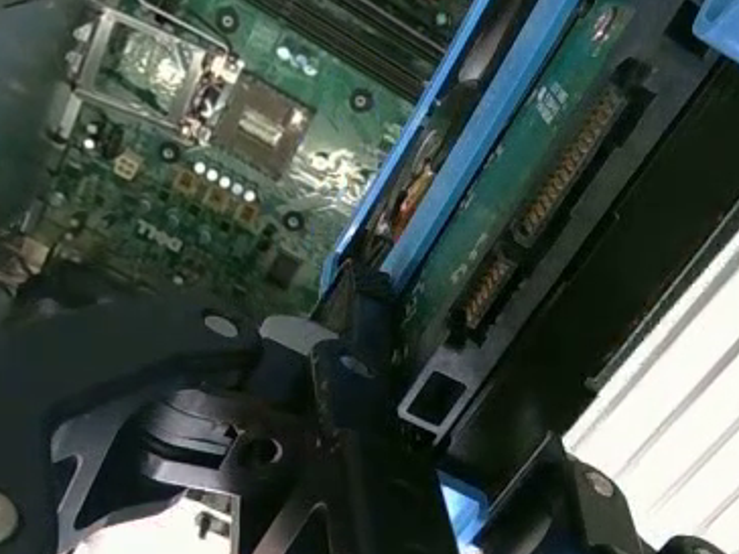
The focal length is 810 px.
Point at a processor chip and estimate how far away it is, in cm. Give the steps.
Location: (264, 124)
Opposite edges: (226, 108), (297, 144)
Span in the image = sqrt((297 - 226)**2 + (144 - 108)**2) = 80 px
True span ~ 4.0 cm
Distance = focal length * true span / span in the image = 810 * 4.0 / 80 = 40.5 cm
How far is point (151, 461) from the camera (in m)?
0.105
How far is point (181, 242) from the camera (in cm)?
45.2
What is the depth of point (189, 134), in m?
0.417
